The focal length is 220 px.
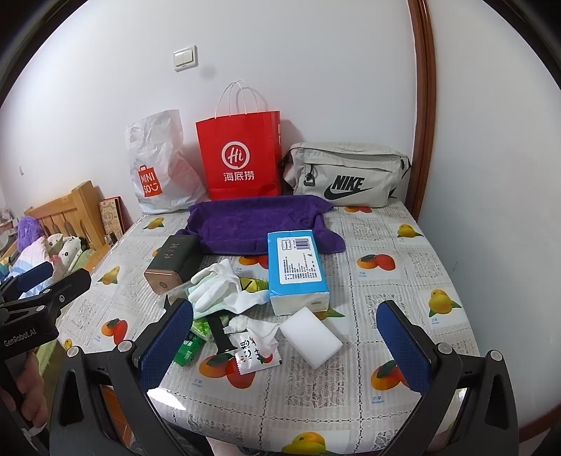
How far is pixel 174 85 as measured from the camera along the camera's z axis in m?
0.541

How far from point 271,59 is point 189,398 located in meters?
0.835

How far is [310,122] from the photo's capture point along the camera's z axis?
2.052 ft

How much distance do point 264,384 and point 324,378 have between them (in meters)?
0.081

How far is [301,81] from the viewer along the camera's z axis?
546mm

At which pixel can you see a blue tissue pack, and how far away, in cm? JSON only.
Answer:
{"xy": [296, 267], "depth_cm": 34.4}

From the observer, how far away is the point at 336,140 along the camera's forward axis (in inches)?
25.69

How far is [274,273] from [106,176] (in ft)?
3.255

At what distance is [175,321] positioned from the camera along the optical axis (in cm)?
8.6

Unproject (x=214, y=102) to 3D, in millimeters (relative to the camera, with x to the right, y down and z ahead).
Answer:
(-235, -454, 589)

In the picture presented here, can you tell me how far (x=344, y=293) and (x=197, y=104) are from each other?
722mm

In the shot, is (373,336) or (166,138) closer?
(373,336)

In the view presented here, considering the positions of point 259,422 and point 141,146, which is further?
point 141,146

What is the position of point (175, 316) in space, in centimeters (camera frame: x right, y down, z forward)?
(-5.1, 3.6, 8.8)

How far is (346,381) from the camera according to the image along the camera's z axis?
23.8cm

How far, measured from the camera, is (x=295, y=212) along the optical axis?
1.936ft

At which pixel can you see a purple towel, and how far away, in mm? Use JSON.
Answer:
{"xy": [256, 225], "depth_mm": 549}

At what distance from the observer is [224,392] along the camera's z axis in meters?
0.228

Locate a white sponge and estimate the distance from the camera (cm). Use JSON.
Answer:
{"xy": [310, 342], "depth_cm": 26.3}

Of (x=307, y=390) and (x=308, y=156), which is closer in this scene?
(x=307, y=390)
